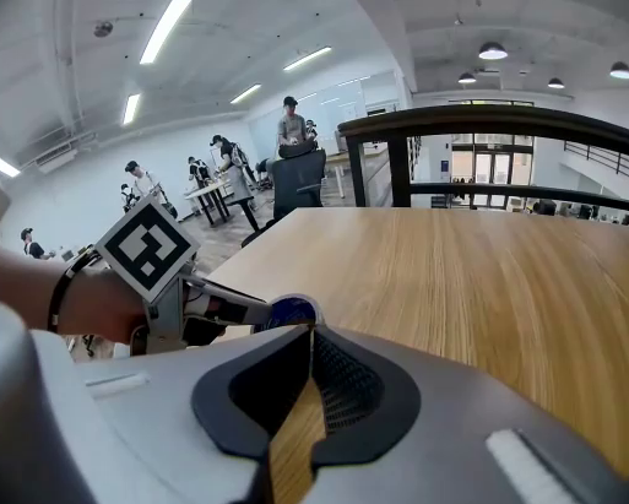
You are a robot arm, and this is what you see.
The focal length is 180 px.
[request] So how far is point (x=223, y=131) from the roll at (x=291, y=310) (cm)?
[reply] Somewhere around 691.9 cm.
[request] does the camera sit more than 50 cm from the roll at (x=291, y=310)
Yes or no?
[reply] no
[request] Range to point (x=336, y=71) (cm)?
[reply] 356.1 cm.
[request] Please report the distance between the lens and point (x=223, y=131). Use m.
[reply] Around 5.030 m.
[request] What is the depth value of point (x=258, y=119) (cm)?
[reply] That's 516.3 cm.
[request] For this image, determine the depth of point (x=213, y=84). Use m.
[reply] It's about 3.787 m away.
